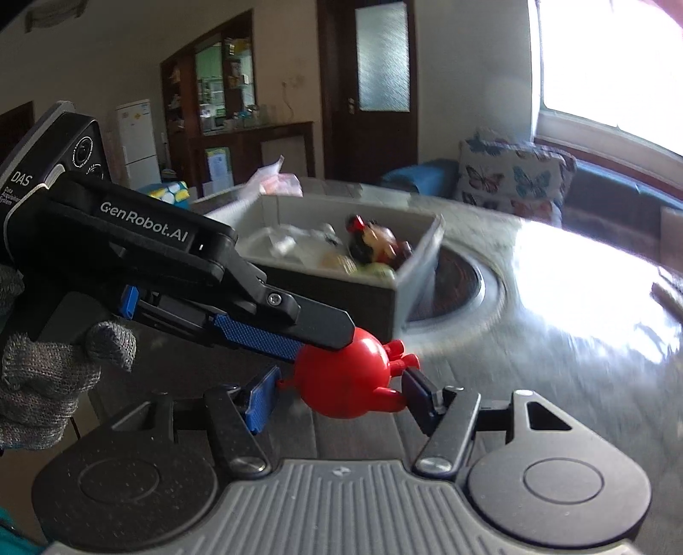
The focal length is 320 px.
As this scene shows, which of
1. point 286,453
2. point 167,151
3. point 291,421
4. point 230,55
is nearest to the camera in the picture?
point 286,453

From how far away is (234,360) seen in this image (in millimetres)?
254

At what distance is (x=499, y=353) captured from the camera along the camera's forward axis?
24.8cm

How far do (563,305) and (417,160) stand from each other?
191.0cm

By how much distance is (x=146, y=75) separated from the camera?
295.6cm

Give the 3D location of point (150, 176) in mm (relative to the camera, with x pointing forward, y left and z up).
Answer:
(3305, 2436, 1522)

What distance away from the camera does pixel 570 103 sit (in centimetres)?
158.2

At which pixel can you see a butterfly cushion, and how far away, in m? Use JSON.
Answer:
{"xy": [512, 179], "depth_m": 1.319}

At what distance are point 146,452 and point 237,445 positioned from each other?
2.1 centimetres

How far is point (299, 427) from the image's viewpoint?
199 millimetres

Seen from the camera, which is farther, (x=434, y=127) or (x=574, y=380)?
(x=434, y=127)

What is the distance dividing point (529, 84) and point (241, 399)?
2.069m

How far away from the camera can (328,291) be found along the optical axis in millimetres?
244

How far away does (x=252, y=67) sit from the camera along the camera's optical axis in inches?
90.62

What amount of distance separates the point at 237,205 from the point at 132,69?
15.191 feet

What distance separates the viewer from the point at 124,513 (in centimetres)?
3.5

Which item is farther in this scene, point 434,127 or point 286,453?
point 434,127

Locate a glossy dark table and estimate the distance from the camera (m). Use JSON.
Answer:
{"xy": [555, 342], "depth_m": 0.253}

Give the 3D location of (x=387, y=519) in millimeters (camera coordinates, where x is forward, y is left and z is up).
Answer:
(43, -8, -37)
